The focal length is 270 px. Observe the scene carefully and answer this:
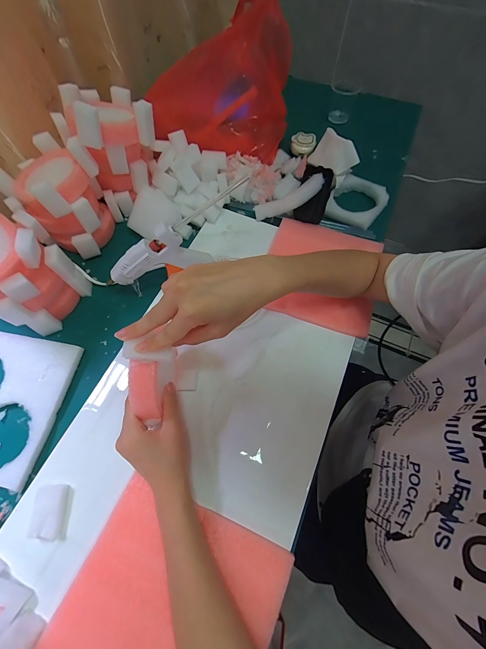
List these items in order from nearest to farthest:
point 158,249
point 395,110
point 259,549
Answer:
point 259,549
point 158,249
point 395,110

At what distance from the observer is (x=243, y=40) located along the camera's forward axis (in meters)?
0.382

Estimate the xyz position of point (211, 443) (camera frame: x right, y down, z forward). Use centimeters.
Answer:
(-3.8, 14.7, 33.1)

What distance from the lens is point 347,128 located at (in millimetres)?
682

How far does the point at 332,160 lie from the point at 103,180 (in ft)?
1.299

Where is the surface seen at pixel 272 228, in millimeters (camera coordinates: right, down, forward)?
(53, -169, 472)

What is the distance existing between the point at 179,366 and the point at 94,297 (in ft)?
0.629

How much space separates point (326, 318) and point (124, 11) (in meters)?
0.667

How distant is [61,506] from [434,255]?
0.497m

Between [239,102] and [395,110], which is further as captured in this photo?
[395,110]

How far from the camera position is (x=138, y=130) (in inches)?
15.10

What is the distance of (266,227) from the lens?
0.471 metres

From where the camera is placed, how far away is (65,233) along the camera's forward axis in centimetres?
42.0

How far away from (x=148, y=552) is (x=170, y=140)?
0.593 metres

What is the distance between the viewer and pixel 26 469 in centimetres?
31.8

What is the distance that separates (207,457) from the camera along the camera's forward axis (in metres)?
0.324

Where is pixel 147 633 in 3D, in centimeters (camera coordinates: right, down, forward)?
(-8.9, 28.9, 25.1)

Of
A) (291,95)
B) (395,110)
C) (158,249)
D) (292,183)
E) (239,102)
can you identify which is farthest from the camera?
(291,95)

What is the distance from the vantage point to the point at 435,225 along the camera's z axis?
1.186 m

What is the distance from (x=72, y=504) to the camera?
308mm

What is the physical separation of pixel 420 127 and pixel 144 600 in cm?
127.8

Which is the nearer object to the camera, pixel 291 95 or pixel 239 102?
pixel 239 102

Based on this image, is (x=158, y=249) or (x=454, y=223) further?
(x=454, y=223)
